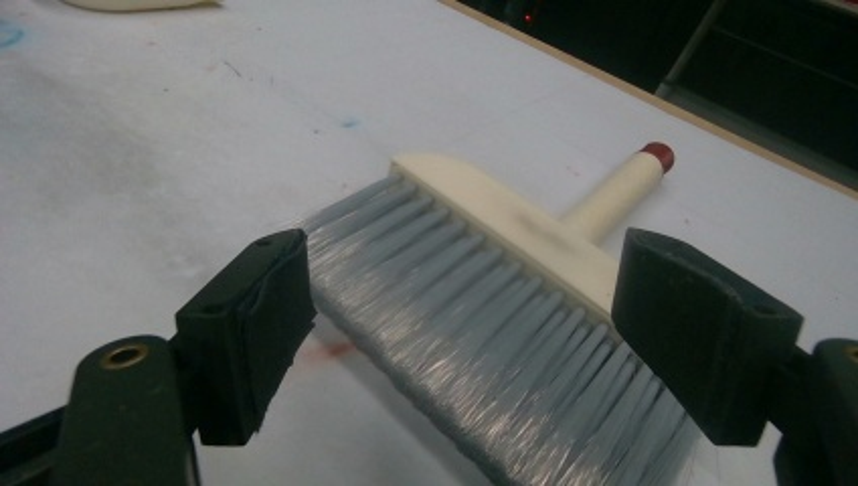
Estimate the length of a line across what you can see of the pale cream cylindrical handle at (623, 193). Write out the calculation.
Actual size ≈ 1.9 cm
Endpoints: (608, 178), (634, 204)
Apparent size = √((634 - 608)² + (204 - 178)²) = 37 px
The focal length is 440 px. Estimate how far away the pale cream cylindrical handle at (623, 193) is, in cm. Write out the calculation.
Depth = focal length · actual size / apparent size = 440 · 1.9 / 37 = 22.6 cm
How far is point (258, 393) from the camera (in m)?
0.073
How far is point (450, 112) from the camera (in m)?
0.295
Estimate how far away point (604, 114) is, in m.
0.352
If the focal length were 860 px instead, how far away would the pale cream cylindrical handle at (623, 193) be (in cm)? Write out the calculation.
Depth = focal length · actual size / apparent size = 860 · 1.9 / 37 = 44.2 cm
